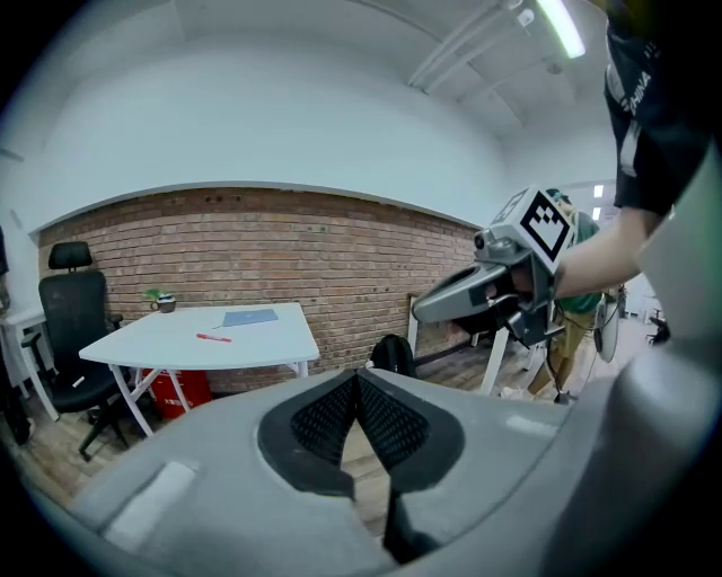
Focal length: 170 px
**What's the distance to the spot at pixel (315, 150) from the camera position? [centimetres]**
The spot at pixel (315, 150) sits about 87.2 cm away.

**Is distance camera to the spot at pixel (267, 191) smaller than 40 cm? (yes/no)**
No.

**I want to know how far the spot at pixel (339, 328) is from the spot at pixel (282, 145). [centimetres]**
124.9 cm

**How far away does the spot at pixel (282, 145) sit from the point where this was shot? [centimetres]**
I'd say 79.6 cm.

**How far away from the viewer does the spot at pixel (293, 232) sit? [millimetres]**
1016 mm from the camera.

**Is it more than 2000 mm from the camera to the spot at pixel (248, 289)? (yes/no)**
No.

